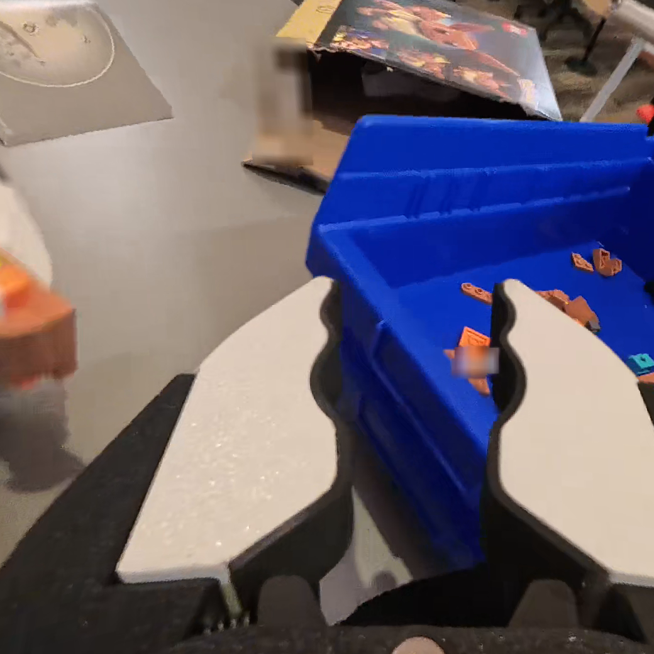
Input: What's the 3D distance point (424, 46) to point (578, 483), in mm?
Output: Roughly 506 mm.
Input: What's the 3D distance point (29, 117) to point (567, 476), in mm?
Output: Roughly 470 mm.
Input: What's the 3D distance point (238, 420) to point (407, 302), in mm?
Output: Roughly 220 mm.
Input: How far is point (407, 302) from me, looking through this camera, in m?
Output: Roughly 0.296 m.
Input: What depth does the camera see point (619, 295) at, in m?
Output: Roughly 0.349 m.
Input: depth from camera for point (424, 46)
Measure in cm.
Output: Roughly 47.5 cm.
